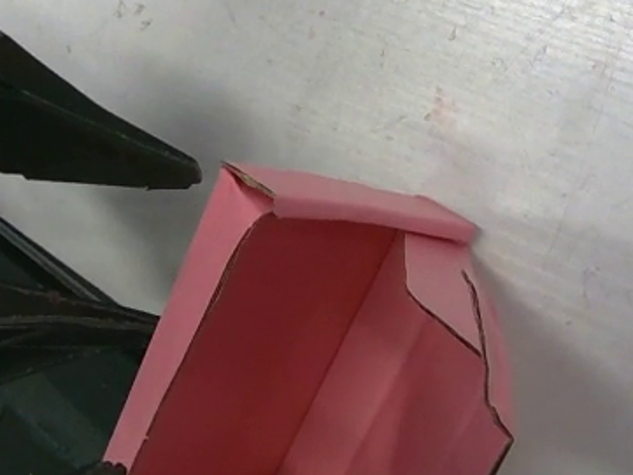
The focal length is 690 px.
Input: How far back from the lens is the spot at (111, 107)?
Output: 28.7 cm
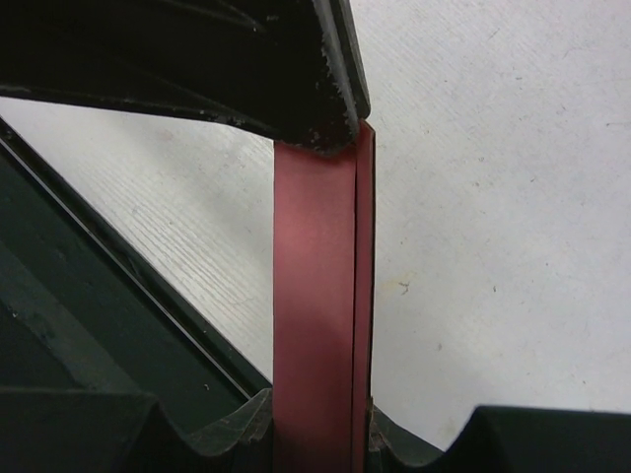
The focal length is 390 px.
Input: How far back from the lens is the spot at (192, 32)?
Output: 6.4 cm
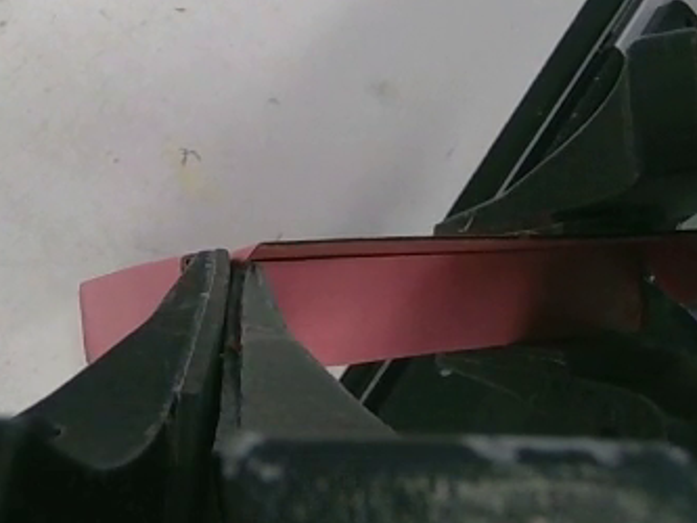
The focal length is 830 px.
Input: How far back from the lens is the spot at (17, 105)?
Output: 28.4 cm
